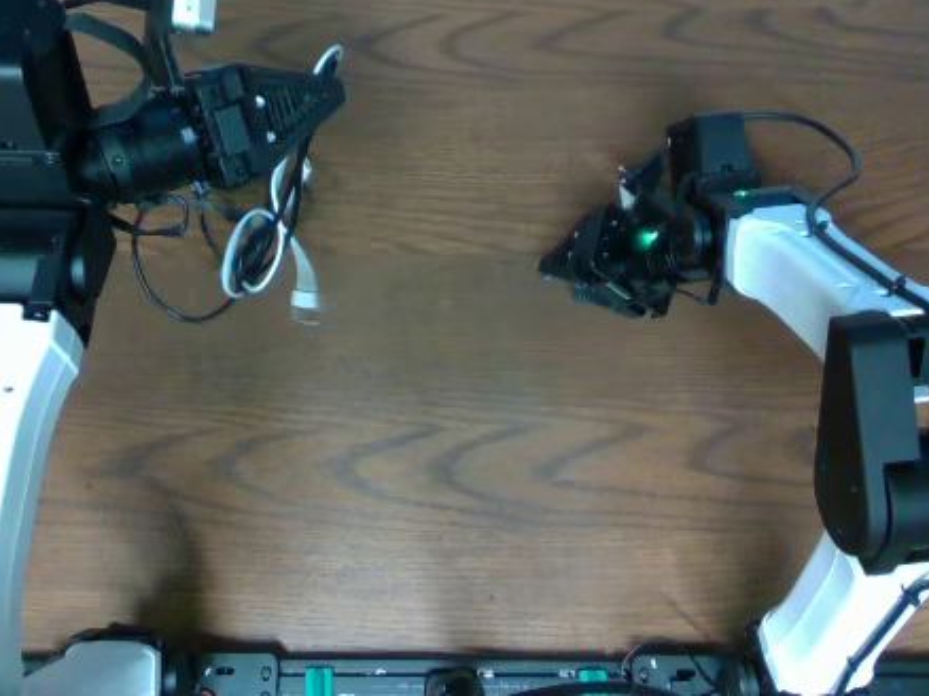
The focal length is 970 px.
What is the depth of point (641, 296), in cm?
84.6
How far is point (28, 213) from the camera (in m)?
0.494
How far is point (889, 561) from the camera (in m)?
0.501
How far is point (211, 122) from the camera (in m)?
0.532
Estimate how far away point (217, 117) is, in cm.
53.3
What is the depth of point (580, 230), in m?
0.877
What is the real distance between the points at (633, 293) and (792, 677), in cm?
32.9
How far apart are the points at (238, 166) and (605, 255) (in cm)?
39.5
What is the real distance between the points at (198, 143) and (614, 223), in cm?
41.9
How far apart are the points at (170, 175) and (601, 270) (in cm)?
41.2
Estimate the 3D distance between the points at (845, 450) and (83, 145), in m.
0.436
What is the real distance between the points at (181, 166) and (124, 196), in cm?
3.7
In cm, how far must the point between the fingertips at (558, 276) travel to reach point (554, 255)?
3.3
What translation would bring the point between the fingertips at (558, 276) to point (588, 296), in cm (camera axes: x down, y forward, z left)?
1.9, -1.5, -2.5
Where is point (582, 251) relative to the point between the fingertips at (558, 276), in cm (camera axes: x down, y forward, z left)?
-1.9, -8.3, -0.4
